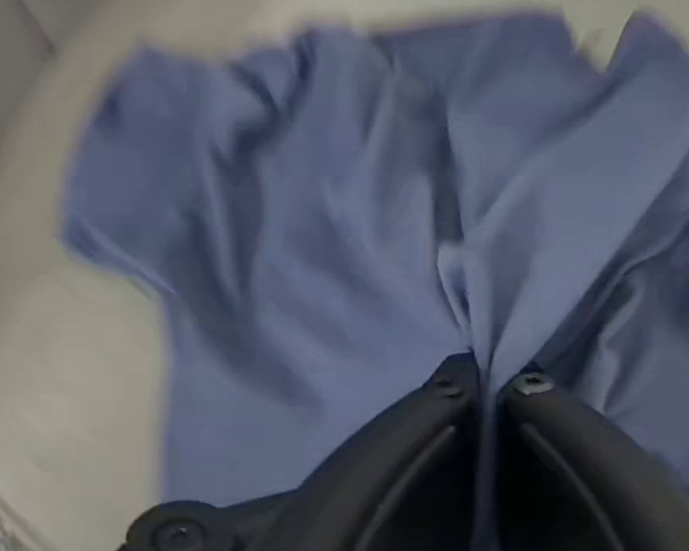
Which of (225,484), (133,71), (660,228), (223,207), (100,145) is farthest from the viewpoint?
(133,71)

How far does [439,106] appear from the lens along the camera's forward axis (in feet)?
0.681

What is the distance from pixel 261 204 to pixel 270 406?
9.5cm

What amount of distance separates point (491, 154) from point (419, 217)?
4.4 cm

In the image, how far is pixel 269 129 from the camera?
0.225m

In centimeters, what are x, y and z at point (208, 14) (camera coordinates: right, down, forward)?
(-11.7, -18.8, 29.3)

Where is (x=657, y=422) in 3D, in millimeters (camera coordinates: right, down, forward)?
(124, 70, 148)

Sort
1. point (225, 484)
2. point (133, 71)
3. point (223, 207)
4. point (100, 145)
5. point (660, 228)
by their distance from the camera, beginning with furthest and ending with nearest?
point (133, 71) > point (100, 145) > point (223, 207) > point (225, 484) > point (660, 228)

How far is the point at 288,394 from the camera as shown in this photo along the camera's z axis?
0.194 metres

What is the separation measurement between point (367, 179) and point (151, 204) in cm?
12.4

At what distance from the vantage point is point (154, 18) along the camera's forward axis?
311mm

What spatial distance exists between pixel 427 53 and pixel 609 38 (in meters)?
0.118

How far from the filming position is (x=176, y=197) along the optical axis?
0.750ft

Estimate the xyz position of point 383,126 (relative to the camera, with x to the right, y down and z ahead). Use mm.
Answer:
(17, -69, 197)

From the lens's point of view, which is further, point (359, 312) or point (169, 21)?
point (169, 21)

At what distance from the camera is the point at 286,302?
0.661 ft

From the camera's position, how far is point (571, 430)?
2.73 inches

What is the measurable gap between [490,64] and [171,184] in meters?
0.186

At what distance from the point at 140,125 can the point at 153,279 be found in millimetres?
97

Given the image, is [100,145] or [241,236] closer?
[241,236]

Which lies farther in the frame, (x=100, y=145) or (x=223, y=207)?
(x=100, y=145)

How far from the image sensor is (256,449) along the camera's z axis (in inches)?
7.65

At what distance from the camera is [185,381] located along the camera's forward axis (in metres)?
0.214
